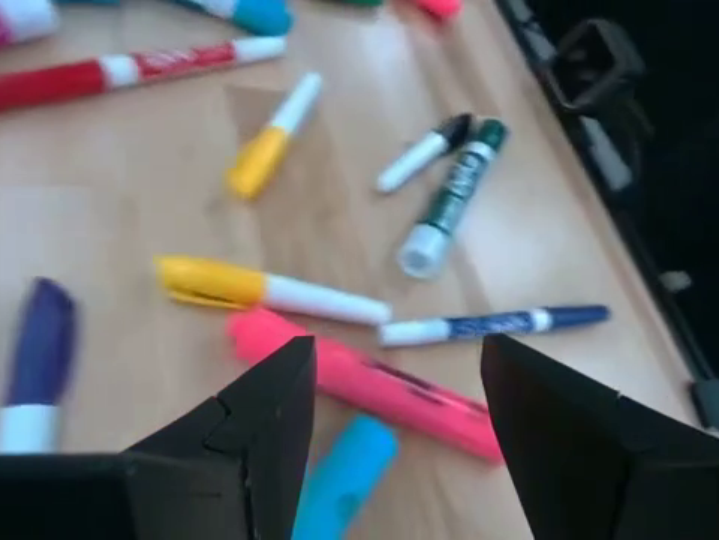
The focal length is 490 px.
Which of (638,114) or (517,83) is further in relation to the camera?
(517,83)

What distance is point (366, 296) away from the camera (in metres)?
0.202

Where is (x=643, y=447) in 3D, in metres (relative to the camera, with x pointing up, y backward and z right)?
(-0.022, -0.059, 0.035)

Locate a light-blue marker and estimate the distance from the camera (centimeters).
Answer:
[343,480], 14.9 centimeters

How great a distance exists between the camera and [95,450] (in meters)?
0.137

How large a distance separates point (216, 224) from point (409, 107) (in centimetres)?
14.1

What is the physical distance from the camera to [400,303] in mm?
208

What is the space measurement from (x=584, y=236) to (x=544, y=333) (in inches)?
3.38

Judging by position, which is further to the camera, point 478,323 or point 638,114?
point 638,114

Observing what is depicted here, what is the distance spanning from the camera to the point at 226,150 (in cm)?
20.6

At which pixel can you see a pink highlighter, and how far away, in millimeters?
(387, 386), 169 millimeters

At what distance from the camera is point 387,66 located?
282 mm

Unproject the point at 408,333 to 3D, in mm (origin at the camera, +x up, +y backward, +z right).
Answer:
(-25, -193, 19)

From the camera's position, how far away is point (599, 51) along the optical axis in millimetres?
310

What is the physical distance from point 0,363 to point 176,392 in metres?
0.049

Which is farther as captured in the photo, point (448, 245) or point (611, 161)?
point (611, 161)

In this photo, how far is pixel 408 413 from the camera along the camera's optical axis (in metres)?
0.172

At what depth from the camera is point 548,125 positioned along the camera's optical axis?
13.06 inches

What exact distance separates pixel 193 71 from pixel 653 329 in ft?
0.916
